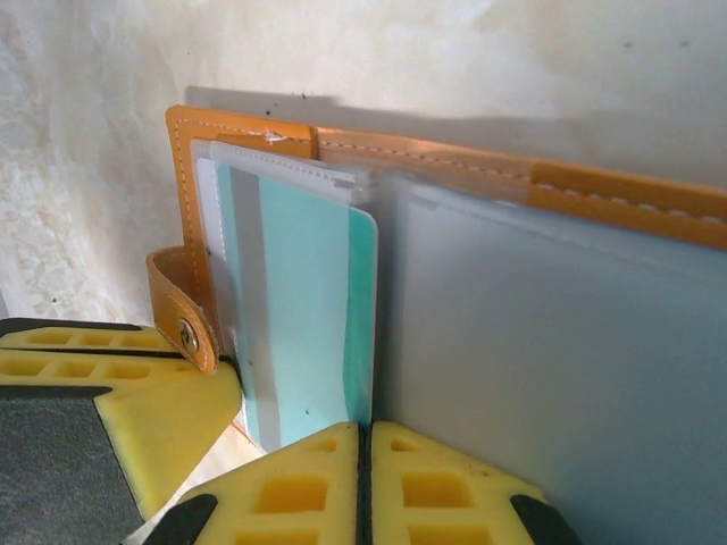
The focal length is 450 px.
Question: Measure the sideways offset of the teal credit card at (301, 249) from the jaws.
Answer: 1.3 centimeters to the left to line up with the teal credit card at (301, 249).

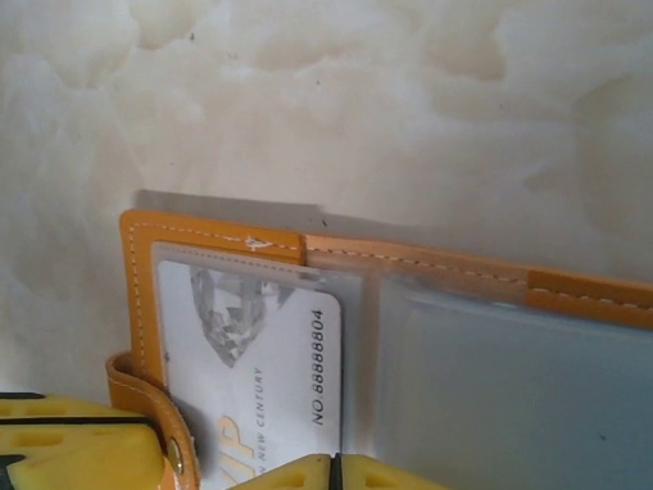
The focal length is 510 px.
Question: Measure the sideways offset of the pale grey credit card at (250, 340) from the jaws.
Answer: 1.9 centimeters to the left to line up with the pale grey credit card at (250, 340).

